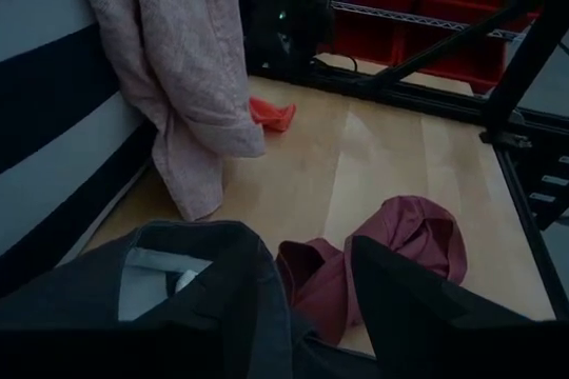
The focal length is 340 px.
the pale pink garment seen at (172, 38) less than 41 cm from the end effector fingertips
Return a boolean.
True

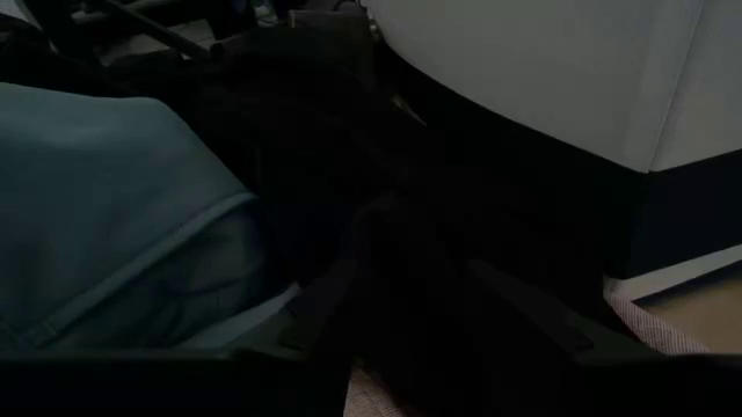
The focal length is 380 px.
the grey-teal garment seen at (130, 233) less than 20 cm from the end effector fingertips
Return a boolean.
True

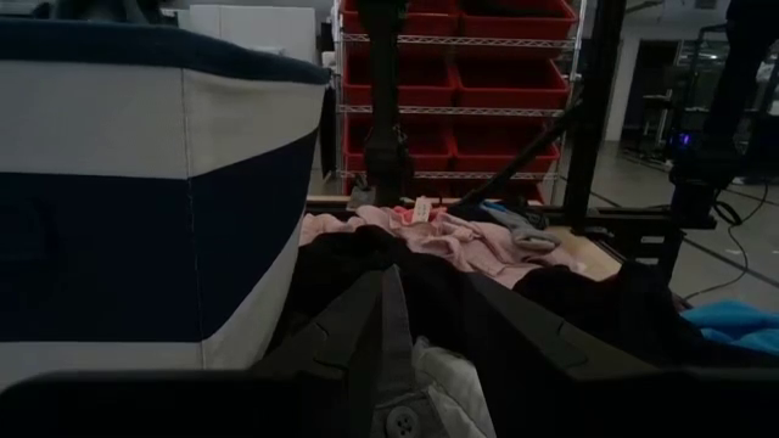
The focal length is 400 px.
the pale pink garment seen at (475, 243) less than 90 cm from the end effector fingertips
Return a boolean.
True

